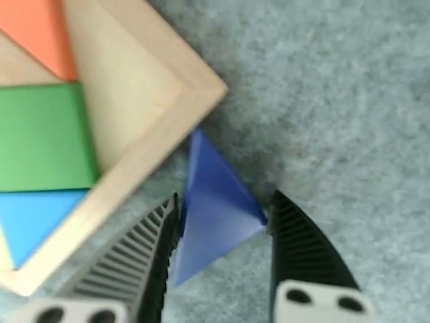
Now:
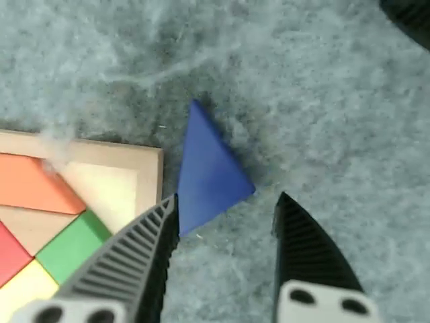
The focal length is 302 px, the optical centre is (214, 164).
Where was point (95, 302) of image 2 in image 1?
on the gripper
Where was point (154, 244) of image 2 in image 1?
on the gripper
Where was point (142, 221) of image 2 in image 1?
on the gripper
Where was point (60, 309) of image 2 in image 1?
on the gripper
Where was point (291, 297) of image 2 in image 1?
on the gripper
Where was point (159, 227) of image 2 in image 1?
on the gripper
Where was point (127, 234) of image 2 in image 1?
on the gripper
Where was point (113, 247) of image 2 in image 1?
on the gripper
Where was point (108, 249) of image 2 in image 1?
on the gripper
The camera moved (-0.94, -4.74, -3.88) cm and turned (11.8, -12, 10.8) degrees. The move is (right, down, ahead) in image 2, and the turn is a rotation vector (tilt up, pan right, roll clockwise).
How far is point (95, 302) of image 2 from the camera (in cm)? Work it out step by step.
Same point in image 1: it moves with the camera, so can't triangulate
Depth ≈ 7.5 cm
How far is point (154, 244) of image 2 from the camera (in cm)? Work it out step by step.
Same point in image 1: it moves with the camera, so can't triangulate
Depth ≈ 9.8 cm
